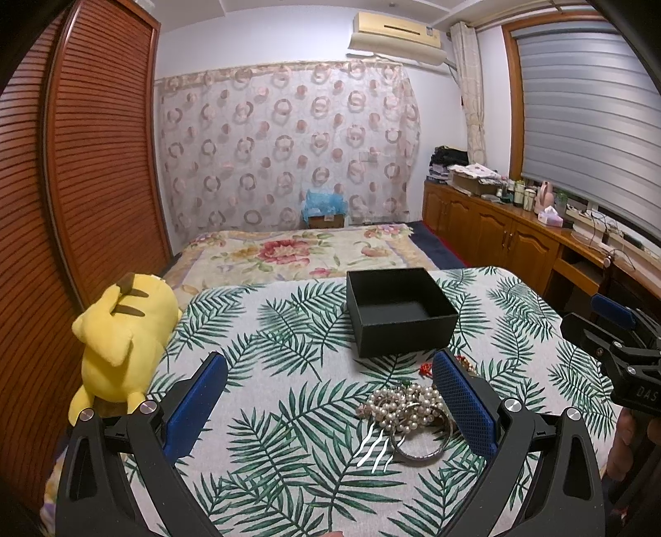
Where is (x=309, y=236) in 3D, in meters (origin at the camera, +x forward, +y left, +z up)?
(1.443, 0.117, 0.254)

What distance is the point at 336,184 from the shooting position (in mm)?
2118

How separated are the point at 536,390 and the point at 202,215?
7.832 feet

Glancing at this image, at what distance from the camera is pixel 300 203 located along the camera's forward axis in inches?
84.52

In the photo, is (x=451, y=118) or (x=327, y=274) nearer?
(x=327, y=274)

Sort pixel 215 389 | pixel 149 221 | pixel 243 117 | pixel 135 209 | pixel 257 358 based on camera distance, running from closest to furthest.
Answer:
pixel 215 389, pixel 257 358, pixel 135 209, pixel 149 221, pixel 243 117

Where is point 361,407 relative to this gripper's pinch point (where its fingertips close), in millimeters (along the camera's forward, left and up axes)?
(105, -32, -95)

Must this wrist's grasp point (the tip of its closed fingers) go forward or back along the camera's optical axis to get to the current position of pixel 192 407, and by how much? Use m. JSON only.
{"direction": "back", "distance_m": 0.058}

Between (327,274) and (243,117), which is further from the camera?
(243,117)

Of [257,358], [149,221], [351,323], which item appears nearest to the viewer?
[257,358]

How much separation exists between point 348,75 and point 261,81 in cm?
72.7

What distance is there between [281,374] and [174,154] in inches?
88.26

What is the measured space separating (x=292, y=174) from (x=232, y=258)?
1149 mm

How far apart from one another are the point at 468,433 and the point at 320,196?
2196mm

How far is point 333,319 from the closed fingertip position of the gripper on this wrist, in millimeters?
247

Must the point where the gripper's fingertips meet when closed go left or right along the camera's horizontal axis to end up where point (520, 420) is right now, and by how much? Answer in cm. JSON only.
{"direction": "right", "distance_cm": 5.7}

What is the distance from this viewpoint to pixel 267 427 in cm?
22.4

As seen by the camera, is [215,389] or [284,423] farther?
[284,423]

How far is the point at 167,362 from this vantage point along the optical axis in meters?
0.29

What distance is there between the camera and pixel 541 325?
327mm

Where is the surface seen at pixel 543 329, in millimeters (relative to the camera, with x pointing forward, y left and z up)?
(320, -370, -83)

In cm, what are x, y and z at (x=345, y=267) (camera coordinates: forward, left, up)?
(115.1, -6.8, 6.4)

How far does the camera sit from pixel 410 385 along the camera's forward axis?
9.73 inches

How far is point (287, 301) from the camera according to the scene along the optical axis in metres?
0.42

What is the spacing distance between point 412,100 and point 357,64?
0.59 m

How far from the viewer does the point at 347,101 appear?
5.755 ft

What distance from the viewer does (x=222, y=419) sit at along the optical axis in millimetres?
227
